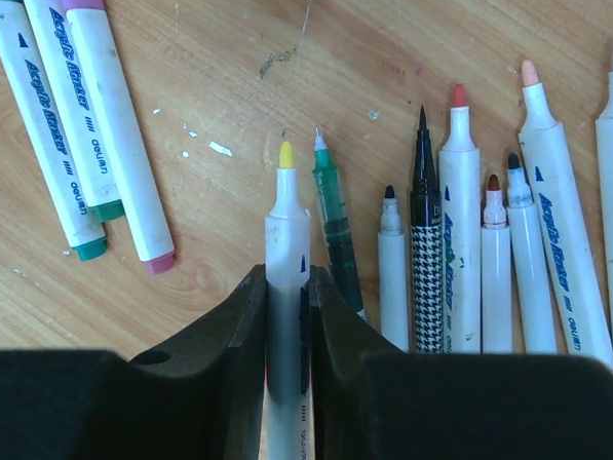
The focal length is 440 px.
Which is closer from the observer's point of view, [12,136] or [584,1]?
[584,1]

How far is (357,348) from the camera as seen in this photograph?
8.2 centimetres

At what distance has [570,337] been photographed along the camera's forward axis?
149 mm

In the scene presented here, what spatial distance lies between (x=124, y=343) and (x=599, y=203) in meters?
0.18

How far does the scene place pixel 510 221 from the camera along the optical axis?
5.59 inches

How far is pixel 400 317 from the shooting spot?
0.16 m

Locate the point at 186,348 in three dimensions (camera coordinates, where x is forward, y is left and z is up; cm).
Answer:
(8.2, 2.2, -2.2)

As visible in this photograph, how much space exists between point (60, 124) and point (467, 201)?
14.4cm

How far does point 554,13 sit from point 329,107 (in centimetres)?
7.3

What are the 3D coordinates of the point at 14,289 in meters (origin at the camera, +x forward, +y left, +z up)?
(0.185, 0.123, -0.025)

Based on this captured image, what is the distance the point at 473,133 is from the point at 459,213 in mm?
26

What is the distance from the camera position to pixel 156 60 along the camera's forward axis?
151 mm

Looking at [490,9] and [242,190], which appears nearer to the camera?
[490,9]

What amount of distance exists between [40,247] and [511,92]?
18.4 centimetres

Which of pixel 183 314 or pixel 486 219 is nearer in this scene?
pixel 486 219

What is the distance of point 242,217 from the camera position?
16.2cm

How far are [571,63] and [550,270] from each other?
0.07 meters

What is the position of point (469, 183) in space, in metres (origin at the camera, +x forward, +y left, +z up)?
(0.138, -0.051, 0.015)

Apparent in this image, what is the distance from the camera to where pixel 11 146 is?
0.17 meters

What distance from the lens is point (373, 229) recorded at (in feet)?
0.51

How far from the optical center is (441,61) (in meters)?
0.14
